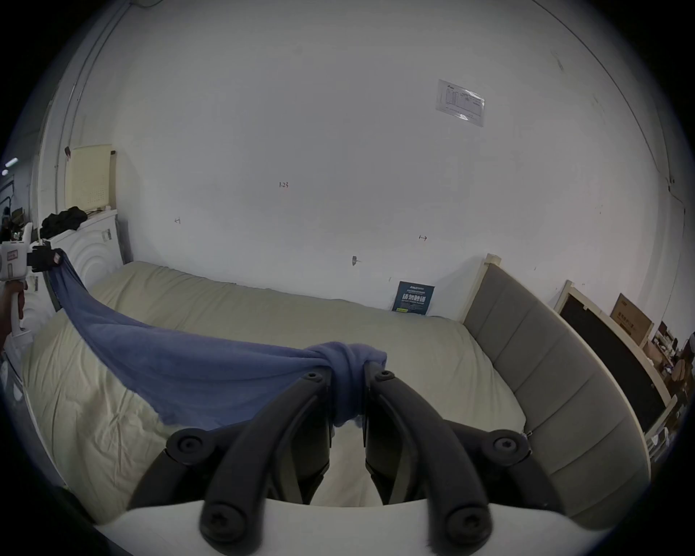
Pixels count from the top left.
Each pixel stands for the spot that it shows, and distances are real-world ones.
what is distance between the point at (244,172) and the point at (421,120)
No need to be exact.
770 millimeters.
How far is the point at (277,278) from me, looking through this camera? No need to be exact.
950 millimeters.
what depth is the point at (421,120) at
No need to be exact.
621 millimeters.
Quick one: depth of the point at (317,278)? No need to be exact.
941 millimeters.
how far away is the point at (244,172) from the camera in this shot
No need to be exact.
746 millimeters.
